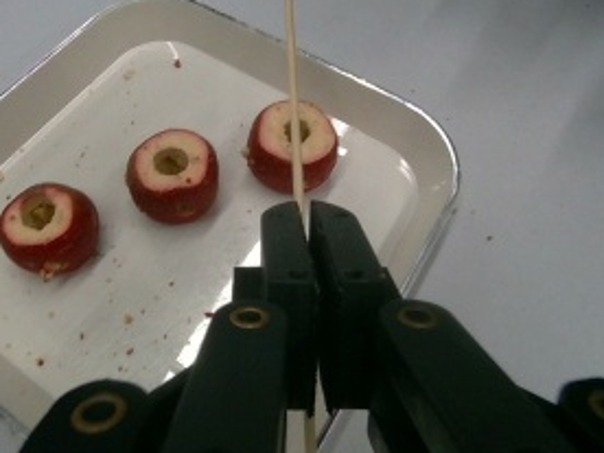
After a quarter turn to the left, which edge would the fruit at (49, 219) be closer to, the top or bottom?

bottom

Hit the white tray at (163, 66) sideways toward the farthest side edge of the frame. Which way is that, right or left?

right

